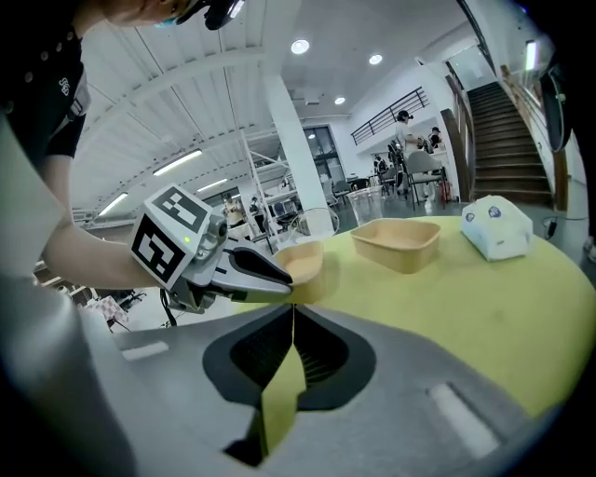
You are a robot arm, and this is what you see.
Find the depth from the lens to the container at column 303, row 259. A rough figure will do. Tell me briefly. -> 34 cm.
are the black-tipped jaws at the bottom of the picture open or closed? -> closed, or nearly so
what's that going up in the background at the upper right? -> a staircase
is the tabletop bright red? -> no, it's a yellow-green colour.
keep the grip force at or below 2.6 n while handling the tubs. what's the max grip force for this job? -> 2.6 n
